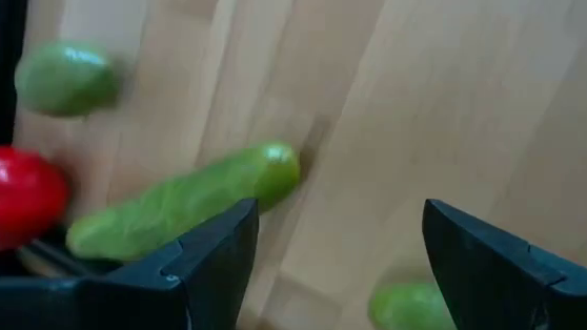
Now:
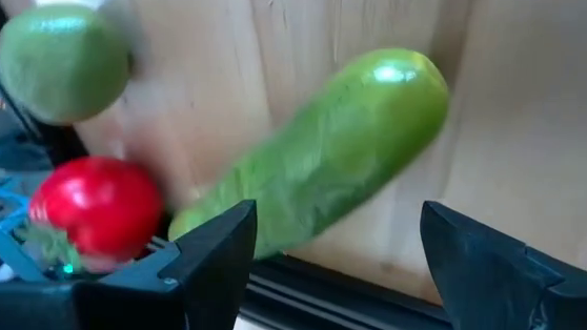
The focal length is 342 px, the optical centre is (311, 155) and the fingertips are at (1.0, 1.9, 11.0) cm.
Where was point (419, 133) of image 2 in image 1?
[279, 192]
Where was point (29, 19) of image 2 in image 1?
[65, 46]
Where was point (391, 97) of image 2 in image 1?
[271, 168]
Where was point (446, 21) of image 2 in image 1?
[313, 133]
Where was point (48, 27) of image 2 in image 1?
[80, 57]
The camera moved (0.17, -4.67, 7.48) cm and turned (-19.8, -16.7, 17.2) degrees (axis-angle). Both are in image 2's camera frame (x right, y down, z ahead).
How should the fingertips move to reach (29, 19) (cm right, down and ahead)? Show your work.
Same point in image 1: (65, 46)
Lens distortion: small
With the camera's turn undone = (65, 46) rotated by (19.8, 16.7, -17.2) degrees = (135, -5)
Parallax in x = 135 − 29 = 106 px
Pixels from centre = 135 − 311 = -176 px
Depth = (focal length × move right − pixels from centre × move ahead) ÷ parallax = (342 × 0.17 − (-176) × 7.48) ÷ 106 = (58.14 − (-1316.48)) ÷ 106 = 1374.62 ÷ 106 = 13.0 cm
Right of the camera ≈ -10.8 cm
Down from the camera ≈ -5.3 cm
Offset = (right, down, depth) − fingertips = (-10.8, -5.3, 13.0) − (1.0, 1.9, 11.0) = (-11.8, -7.2, 2.0) cm
Between the fingers? no
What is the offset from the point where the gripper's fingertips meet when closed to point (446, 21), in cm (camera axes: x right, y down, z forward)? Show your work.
Same point in image 1: (313, 133)
Lens distortion: small
With the camera's turn undone = (313, 133) rotated by (19.8, 16.7, -17.2) degrees = (393, -12)
Parallax in x = 393 − 446 = -53 px
Pixels from centre = 393 − 311 = 82 px
Depth = (focal length × move right − pixels from centre × move ahead) ÷ parallax = (342 × 0.17 − 82 × 7.48) ÷ (-53) = (58.14 − 613.36) ÷ (-53) = -555.22 ÷ (-53) = 10.5 cm
Right of the camera = (x − centre x) × depth ÷ focal length = (446 − 311) × 10.5 ÷ 342 = 4.1 cm
Down from the camera = (y − centre y) × depth ÷ focal length = (21 − 155) × 10.5 ÷ 342 = -4.1 cm
Offset = (right, down, depth) − fingertips = (4.1, -4.1, 10.5) − (1.0, 1.9, 11.0) = (3.1, -6.0, -0.5) cm
Between the fingers? no
